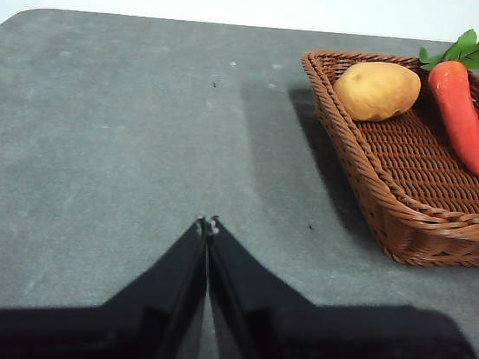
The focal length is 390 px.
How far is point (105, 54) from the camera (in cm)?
54.8
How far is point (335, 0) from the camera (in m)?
0.70
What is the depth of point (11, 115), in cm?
39.3
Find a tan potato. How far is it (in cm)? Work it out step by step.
Position in the image: (375, 91)
Edges: (376, 62), (376, 120)
Size in pixels = 120 − 62 = 58 px
True size ≈ 6.0 cm
Distance = focal length × true size / size in pixels = 390 × 6.0 / 58 = 40.3 cm
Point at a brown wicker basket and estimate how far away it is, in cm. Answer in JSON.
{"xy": [404, 198], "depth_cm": 23.6}
